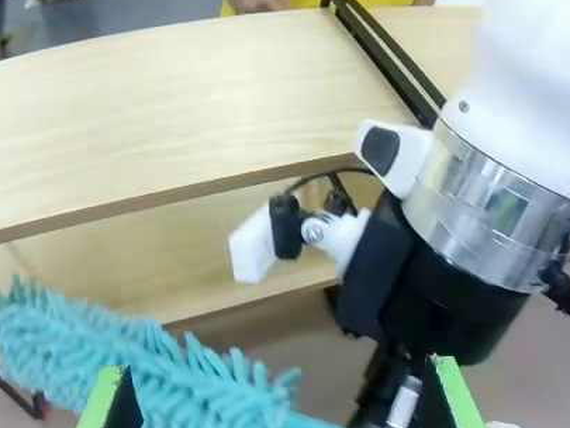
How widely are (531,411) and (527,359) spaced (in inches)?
3.00

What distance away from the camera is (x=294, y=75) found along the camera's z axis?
15.96 inches

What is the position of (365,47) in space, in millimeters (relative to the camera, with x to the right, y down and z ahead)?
(71, -148, 433)

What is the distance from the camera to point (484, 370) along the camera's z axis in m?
0.622

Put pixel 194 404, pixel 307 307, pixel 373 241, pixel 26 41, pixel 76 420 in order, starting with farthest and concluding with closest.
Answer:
pixel 26 41 > pixel 307 307 > pixel 76 420 > pixel 194 404 > pixel 373 241

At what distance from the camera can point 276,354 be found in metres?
0.616

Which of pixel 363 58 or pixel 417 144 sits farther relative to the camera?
pixel 363 58

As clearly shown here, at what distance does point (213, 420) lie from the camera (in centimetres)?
32.3

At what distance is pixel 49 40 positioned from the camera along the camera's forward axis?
2289 millimetres

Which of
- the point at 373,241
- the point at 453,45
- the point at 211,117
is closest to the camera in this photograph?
the point at 373,241

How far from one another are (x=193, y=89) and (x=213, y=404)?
0.234 meters

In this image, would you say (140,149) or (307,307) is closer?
(140,149)

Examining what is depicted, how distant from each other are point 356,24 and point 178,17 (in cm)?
228.2

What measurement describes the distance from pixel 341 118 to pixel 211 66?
0.116 meters

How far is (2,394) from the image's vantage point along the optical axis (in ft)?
1.755

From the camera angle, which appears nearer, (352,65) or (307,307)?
(352,65)

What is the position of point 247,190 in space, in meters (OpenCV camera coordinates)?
(-0.042, -0.026, 0.564)

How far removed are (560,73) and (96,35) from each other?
253.5cm

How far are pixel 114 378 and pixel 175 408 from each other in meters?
0.228

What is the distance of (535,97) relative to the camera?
0.185m

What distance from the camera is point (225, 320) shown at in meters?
0.638

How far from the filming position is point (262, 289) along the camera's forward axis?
48.7 cm

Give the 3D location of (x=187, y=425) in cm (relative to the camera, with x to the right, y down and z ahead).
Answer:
(-6.6, 14.5, 32.5)
